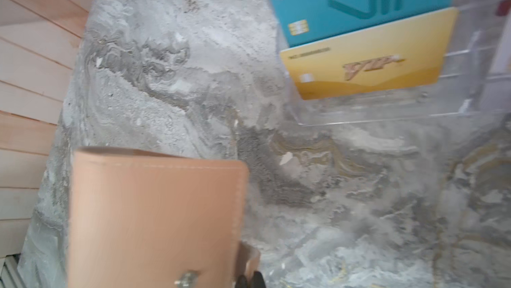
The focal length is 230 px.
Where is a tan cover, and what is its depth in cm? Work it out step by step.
Position in the image: (155, 212)
Opposite edges: (68, 253), (257, 262)
Apparent span = sqrt((257 - 68)**2 + (262 - 253)**2) = 189 px
Physical span ~ 7.5 cm
Distance from the camera = focal length * physical span / apparent span = 230 * 7.5 / 189 = 9.1 cm
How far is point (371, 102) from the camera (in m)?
0.16
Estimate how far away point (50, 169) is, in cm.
43.3
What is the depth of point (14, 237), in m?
0.49
